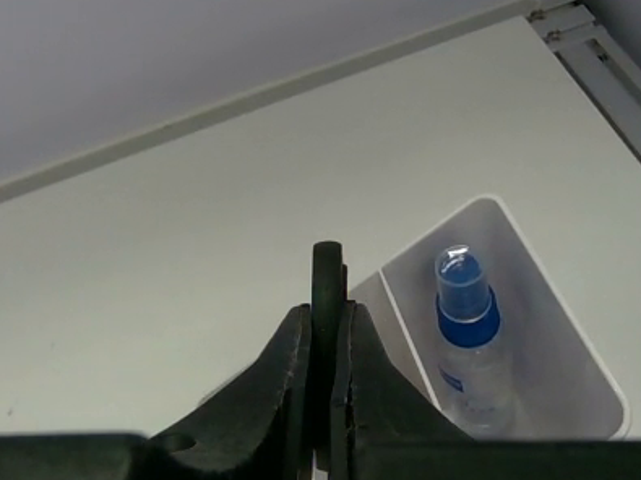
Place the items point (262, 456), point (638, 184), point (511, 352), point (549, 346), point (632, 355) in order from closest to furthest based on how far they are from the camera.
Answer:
1. point (262, 456)
2. point (549, 346)
3. point (511, 352)
4. point (632, 355)
5. point (638, 184)

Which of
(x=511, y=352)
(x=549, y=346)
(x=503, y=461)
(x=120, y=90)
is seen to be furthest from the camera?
(x=120, y=90)

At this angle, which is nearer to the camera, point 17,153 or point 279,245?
point 279,245

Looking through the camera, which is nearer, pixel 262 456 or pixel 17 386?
pixel 262 456

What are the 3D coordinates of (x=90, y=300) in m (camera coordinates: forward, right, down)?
(0.422, -0.149, 0.039)

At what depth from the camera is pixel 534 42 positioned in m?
0.463

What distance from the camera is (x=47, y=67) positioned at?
0.472 metres

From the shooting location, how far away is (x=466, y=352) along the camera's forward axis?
9.41 inches

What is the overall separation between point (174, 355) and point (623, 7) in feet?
1.335

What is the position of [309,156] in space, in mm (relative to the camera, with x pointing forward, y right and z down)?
(450, -8, -58)

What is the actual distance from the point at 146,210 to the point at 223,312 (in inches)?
4.40

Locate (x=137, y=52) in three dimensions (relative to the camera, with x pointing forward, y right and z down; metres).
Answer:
(0.481, -0.136, -0.139)

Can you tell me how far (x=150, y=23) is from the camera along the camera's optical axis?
18.33 inches

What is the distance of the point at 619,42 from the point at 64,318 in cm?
45.2

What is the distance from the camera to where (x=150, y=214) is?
17.88 inches

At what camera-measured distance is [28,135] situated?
513 millimetres

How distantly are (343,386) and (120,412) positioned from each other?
0.999ft

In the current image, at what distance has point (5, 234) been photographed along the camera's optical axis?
0.478m

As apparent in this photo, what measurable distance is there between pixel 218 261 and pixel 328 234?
7.3cm

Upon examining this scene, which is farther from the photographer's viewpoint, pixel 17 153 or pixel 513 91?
pixel 17 153

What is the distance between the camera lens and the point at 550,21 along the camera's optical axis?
494 mm

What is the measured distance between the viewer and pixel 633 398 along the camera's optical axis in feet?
0.994

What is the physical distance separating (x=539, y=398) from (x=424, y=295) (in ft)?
0.212
